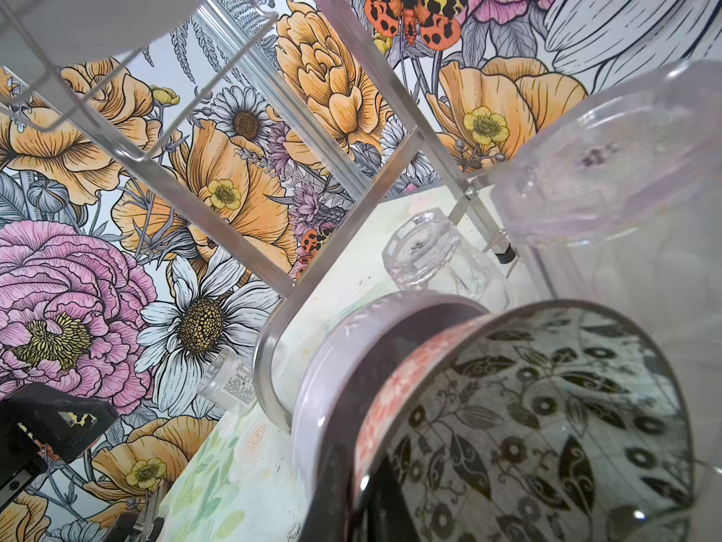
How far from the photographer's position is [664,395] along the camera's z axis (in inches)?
3.81

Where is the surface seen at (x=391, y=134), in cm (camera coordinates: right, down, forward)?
(5.4, -23.4, 57.5)

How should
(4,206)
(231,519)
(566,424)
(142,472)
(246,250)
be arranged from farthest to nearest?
(142,472) > (4,206) > (231,519) > (246,250) > (566,424)

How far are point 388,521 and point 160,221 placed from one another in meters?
0.664

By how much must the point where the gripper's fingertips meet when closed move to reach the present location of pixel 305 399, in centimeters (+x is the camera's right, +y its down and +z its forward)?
(-1.9, -1.0, 2.0)

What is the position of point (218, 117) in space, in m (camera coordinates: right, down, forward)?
(-0.286, -0.285, 0.619)

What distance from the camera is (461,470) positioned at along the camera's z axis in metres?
0.125

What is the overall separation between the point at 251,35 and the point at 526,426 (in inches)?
28.83

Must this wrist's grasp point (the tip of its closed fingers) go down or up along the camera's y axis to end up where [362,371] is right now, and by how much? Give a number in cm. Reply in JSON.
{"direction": "up", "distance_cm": 2.3}

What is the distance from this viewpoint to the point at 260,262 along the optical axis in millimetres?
193

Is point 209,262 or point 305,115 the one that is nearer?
point 209,262

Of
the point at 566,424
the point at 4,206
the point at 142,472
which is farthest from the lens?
the point at 142,472

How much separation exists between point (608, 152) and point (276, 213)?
25.40 inches

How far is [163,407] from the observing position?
0.588m

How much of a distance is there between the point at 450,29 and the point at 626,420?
409 millimetres

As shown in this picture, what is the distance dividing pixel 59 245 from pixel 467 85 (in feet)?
2.251

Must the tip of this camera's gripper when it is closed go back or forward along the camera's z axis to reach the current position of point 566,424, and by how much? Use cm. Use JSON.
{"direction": "forward", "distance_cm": 3.1}

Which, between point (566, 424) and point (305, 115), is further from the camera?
point (305, 115)

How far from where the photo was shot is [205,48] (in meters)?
0.605

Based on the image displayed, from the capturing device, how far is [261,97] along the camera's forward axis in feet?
2.151

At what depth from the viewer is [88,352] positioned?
53.2 cm

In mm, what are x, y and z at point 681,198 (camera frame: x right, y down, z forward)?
(78, -16, 76)

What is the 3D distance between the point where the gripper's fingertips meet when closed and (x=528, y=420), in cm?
8.2

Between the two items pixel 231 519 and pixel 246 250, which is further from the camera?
pixel 231 519

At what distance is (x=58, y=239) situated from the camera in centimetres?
51.2

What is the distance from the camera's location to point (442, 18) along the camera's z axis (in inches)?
14.45

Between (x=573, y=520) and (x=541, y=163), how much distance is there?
0.129 metres
